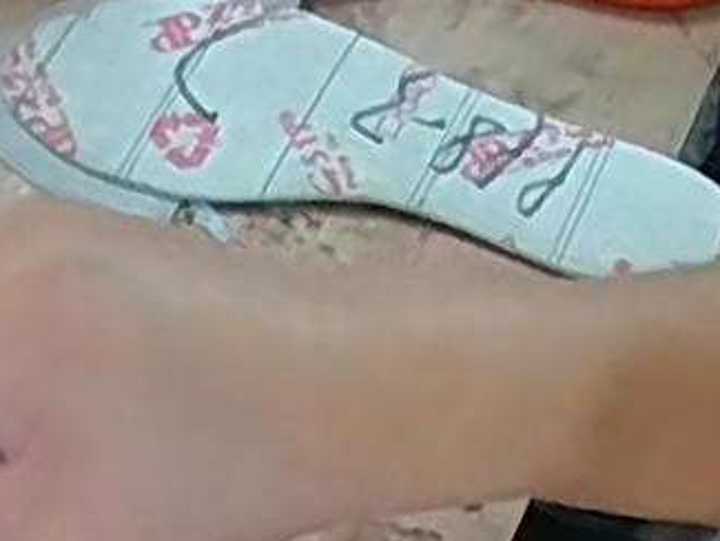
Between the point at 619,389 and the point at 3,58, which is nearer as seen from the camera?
the point at 619,389

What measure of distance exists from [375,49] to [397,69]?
0.012 meters

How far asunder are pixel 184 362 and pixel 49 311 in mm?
25

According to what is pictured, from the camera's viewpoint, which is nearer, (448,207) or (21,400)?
(21,400)

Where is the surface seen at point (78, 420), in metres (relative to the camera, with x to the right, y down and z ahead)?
(-0.049, 0.026, 0.248)

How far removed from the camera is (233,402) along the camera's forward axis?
0.840 ft

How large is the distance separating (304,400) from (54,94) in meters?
0.216

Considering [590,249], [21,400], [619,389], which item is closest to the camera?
[21,400]

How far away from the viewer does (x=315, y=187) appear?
429 millimetres

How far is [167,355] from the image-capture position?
9.78 inches

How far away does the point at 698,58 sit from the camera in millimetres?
472

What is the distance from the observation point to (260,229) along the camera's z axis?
0.428 metres

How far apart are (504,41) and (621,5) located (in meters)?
0.044

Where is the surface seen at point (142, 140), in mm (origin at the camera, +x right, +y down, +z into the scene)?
(-67, -40, 435)

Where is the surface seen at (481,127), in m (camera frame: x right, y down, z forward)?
(0.039, -0.045, 0.443)

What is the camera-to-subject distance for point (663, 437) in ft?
0.969

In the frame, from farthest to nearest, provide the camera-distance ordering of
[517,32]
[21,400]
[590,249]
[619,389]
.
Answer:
1. [517,32]
2. [590,249]
3. [619,389]
4. [21,400]

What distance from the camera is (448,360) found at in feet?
0.895

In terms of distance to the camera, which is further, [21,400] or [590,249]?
[590,249]

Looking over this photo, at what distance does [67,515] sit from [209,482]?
2.6 centimetres

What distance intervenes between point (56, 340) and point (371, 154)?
0.205m

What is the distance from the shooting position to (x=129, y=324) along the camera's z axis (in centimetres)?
24.5

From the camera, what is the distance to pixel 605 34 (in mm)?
472
